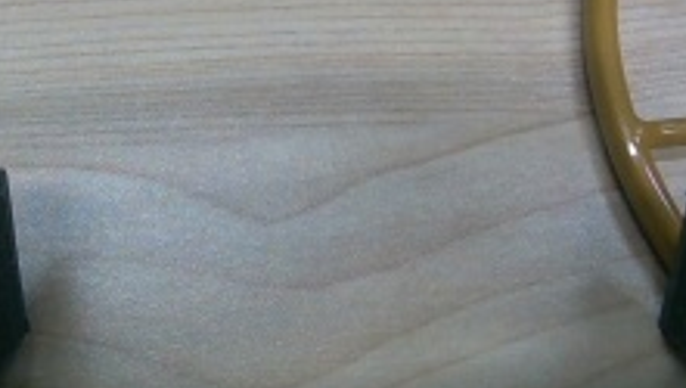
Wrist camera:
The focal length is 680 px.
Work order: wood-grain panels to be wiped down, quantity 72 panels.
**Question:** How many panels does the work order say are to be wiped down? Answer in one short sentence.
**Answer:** The work order lists 72 panels.

**Question:** Please tell me the depth of point (x=414, y=184) as seen from the camera.
**Answer:** Maybe 14.3 cm.

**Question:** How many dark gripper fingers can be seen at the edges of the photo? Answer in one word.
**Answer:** Two

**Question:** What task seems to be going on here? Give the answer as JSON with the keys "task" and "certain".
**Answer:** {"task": "possibly moving the gripper near a curved, mustard-coloured object on a wood-grain surface", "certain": false}

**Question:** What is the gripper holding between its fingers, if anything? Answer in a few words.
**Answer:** Nothing between the fingers

